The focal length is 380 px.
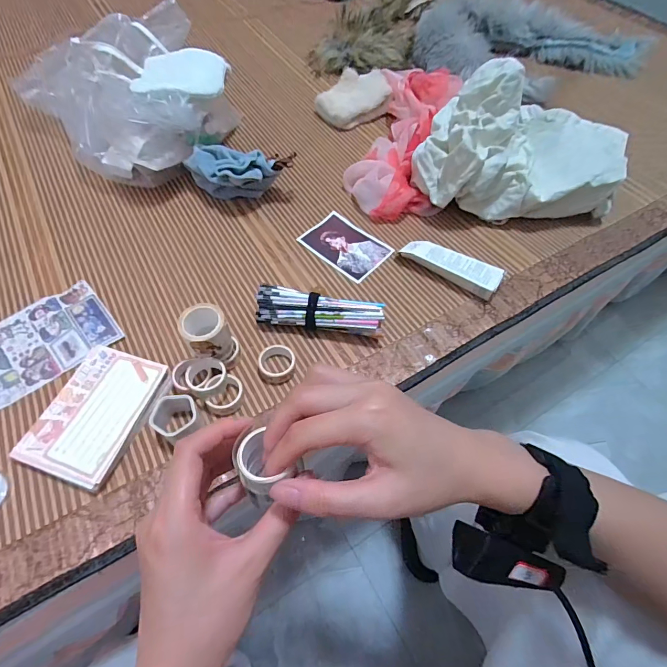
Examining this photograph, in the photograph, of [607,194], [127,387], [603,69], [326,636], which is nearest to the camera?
[127,387]

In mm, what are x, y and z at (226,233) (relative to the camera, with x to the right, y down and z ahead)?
(-143, -133, 511)

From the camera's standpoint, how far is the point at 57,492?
0.326 metres

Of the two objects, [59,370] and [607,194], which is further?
[607,194]

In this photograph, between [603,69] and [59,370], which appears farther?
[603,69]

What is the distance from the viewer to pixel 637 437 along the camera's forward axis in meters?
0.876

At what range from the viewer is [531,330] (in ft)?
2.192

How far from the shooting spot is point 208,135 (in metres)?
0.585

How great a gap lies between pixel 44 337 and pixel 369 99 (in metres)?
0.589

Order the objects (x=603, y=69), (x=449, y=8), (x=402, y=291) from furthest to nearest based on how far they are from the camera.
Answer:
(x=603, y=69), (x=449, y=8), (x=402, y=291)

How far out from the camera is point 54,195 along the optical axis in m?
0.531

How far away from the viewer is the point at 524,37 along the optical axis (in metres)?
0.821

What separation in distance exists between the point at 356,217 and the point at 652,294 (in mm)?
1163

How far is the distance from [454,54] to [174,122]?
0.537 meters

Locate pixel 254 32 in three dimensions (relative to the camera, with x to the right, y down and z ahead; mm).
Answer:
(-170, -646, 825)

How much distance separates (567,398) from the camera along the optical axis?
3.059ft

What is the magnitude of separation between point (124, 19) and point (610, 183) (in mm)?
694

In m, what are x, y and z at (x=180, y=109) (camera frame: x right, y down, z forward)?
(-0.190, -0.278, 0.478)

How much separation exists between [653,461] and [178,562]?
1042 millimetres

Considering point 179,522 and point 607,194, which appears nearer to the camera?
point 179,522

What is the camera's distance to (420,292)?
1.517 feet

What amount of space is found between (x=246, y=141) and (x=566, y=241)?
51.0 cm

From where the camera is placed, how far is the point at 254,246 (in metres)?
0.497
